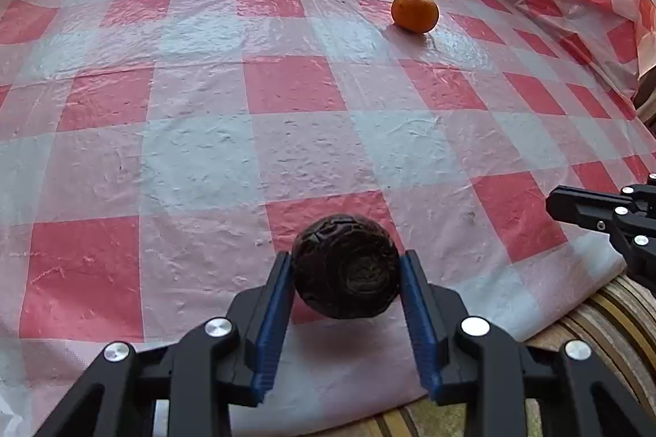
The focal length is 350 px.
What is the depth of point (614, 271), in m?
0.185
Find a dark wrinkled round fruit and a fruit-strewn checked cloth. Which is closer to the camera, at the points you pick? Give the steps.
Dark wrinkled round fruit: pixel (345, 257), depth ~ 11.0 cm
Fruit-strewn checked cloth: pixel (152, 59), depth ~ 19.1 cm
Compare the depths: 11.0 < 19.1
Answer: dark wrinkled round fruit
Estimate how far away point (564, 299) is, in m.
0.158
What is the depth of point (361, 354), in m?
0.120
